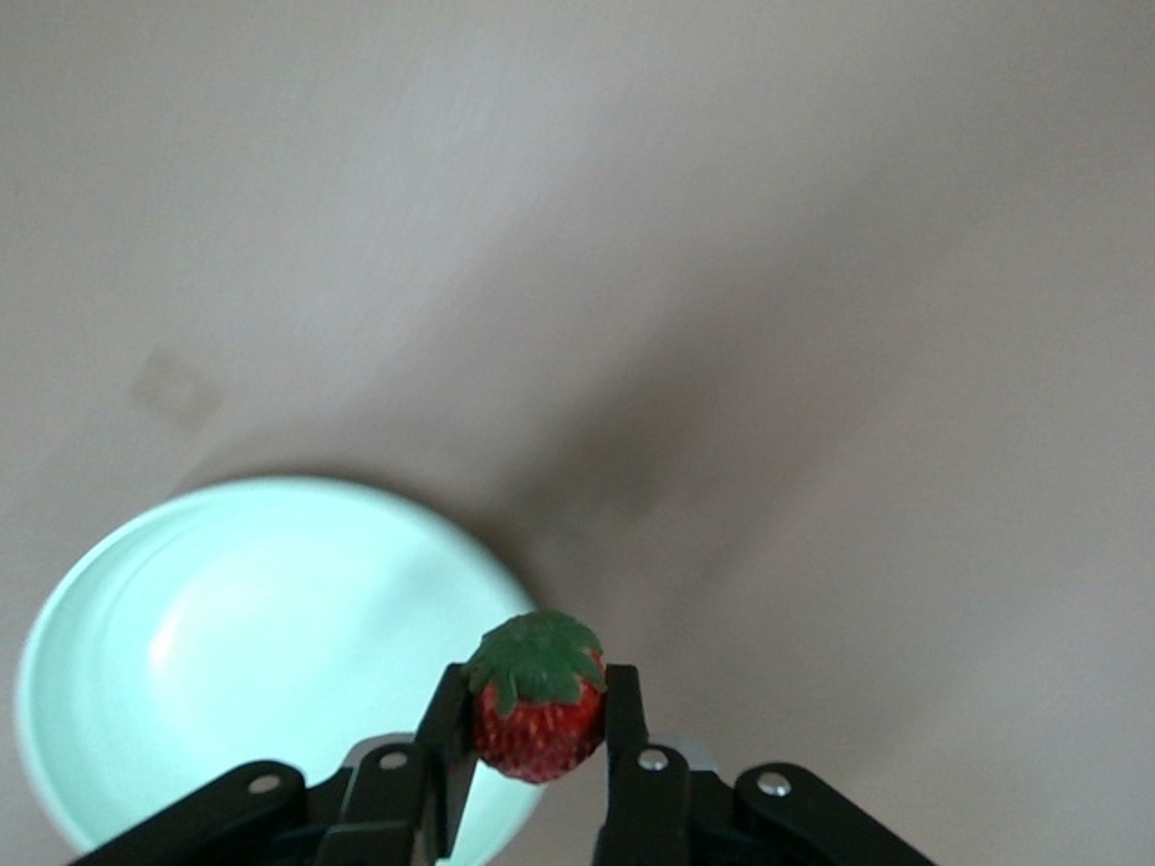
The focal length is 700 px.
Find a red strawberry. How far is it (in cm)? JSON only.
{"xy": [536, 708], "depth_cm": 14.0}
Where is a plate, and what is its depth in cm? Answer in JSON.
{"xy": [237, 632], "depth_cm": 27.6}
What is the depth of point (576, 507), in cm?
28.0
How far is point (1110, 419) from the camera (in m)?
0.29
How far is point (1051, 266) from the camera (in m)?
0.27
